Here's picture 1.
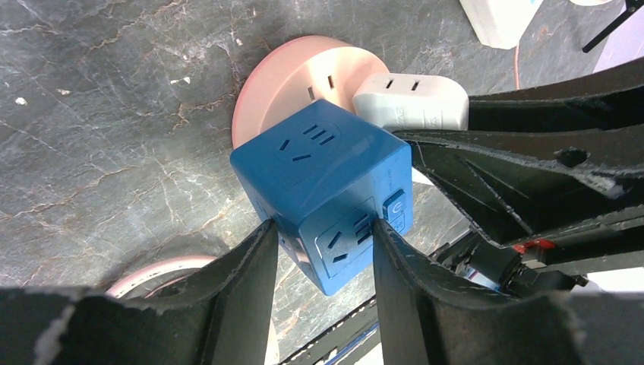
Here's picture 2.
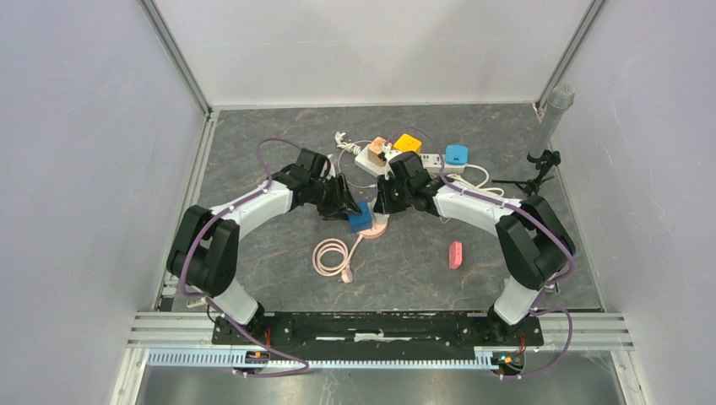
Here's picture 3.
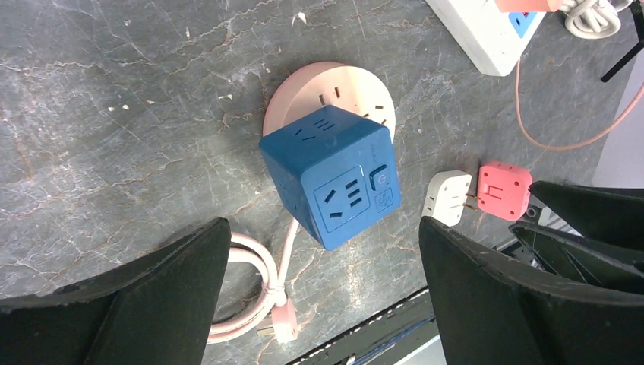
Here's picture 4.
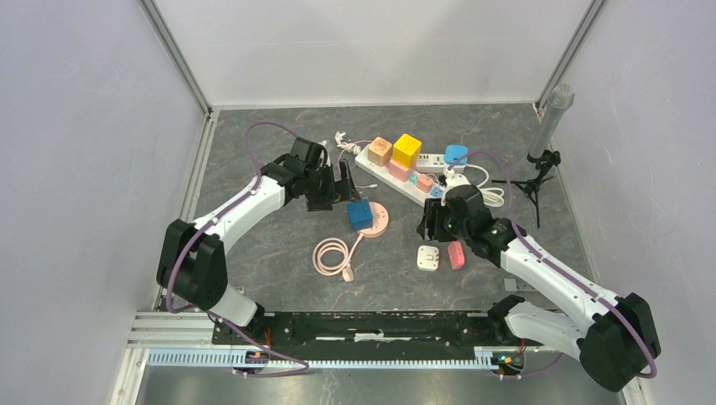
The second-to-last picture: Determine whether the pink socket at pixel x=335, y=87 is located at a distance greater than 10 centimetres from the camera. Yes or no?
yes
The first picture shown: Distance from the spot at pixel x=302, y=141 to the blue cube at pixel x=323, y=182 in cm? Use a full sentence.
Going straight from the blue cube at pixel x=323, y=182 to the spot at pixel x=302, y=141 covers 2.8 centimetres.
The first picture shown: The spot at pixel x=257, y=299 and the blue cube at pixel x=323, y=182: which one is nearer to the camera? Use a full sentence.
Weighing the spot at pixel x=257, y=299 against the blue cube at pixel x=323, y=182 for camera distance, the nearer is the spot at pixel x=257, y=299.
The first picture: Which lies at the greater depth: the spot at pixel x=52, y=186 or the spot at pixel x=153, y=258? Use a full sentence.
In terms of distance to the camera, between the spot at pixel x=52, y=186 and the spot at pixel x=153, y=258 the larger belongs to the spot at pixel x=153, y=258.
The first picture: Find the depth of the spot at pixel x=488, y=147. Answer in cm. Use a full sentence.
The scene depth at the spot at pixel x=488, y=147 is 13.7 centimetres.
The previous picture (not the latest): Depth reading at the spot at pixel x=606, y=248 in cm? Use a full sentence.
The distance between the lens and the spot at pixel x=606, y=248 is 22.2 centimetres.
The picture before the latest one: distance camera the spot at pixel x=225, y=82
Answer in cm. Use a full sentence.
The photo places the spot at pixel x=225, y=82 at a depth of 21.1 centimetres.
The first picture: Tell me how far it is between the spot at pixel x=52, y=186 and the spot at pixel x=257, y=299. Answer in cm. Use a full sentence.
The vector from the spot at pixel x=52, y=186 to the spot at pixel x=257, y=299 has a length of 11.1 centimetres.
